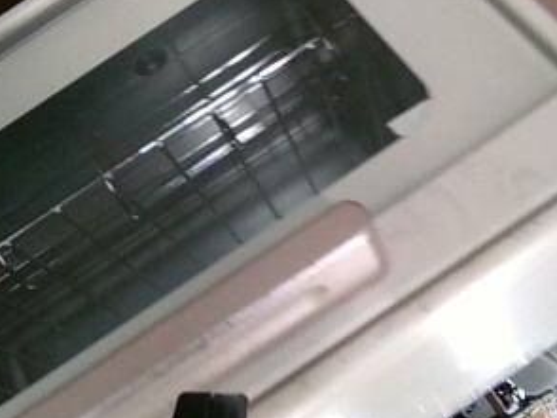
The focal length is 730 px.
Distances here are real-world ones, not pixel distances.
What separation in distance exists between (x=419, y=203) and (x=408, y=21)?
62mm

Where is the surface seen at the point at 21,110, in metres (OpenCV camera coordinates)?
(-0.089, -0.034, 0.249)

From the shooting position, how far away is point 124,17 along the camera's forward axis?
25.4cm

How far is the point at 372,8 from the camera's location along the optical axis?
230 millimetres

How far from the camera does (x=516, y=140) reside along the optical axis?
0.655 ft

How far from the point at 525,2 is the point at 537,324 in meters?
0.13

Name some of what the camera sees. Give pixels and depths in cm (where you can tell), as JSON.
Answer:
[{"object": "silver bar handle", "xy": [165, 350], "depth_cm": 17.0}, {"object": "oven door", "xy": [89, 190]}]

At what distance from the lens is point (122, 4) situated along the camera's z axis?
0.26 metres

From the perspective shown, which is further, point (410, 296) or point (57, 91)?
point (57, 91)

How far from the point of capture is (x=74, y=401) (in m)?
0.17

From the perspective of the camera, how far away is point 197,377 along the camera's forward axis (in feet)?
0.58

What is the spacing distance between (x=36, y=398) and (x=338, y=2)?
0.15 meters

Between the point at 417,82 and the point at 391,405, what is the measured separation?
0.352 ft

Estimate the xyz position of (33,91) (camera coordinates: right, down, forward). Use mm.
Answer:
(-86, -41, 251)

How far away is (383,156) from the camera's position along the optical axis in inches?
8.26

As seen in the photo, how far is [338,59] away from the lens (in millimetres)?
235
